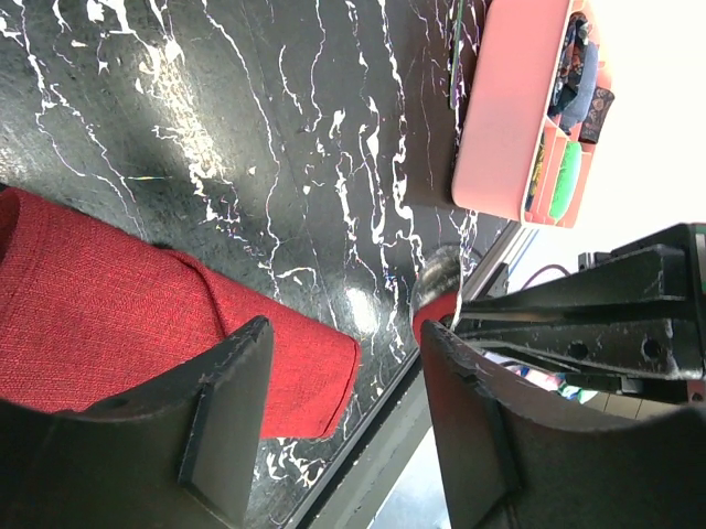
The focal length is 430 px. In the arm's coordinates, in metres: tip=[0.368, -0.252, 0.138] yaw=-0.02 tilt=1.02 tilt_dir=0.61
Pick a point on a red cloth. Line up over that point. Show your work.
Red cloth: pixel (104, 311)
Spot straight below the gripper: (179, 263)
Offset right in the image ≈ -0.037 m
Offset up in the image ≈ -0.014 m
Image right, in the arm's axes = (cos(yaw), sin(yaw)) = (cos(-0.02), sin(-0.02)) = (1.000, -0.020)
Image up, in the arm's axes = (-sin(yaw), cos(yaw)) = (0.020, 1.000)
Move = offset right × image right + offset up × image up = -0.037 × (1.000, -0.020) + (-0.014) × (0.020, 1.000) = (-0.037, -0.013) m
Goal = tip + move = (0.368, -0.252) + (-0.037, -0.013) = (0.331, -0.265) m
Length of the move = √((-0.037)² + (-0.013)²) = 0.039 m
Lined up before moving (within 0.02 m)? 0.039 ≥ 0.02, so no
